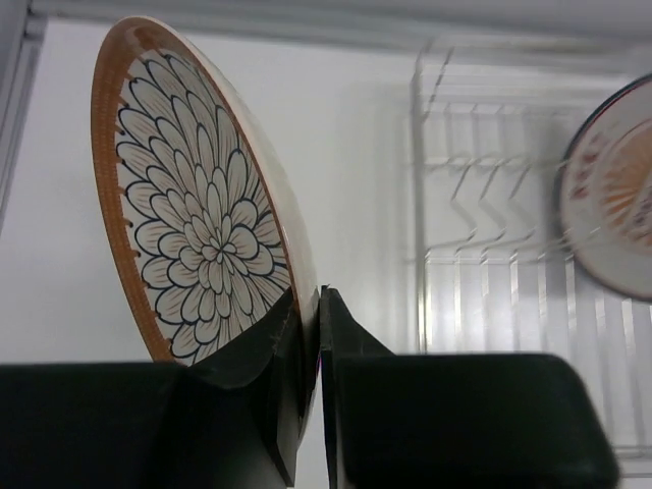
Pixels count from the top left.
Tell me how far into the scene pixel 591,78 sits, measured from the camera.
Answer:
0.478 m, roughly.
Need depth of pixel 456,186 from the camera.
Answer:
It's about 0.451 m away.
Less than 0.34 m from the camera: is that where pixel 343,146 is?
Answer:
Nope
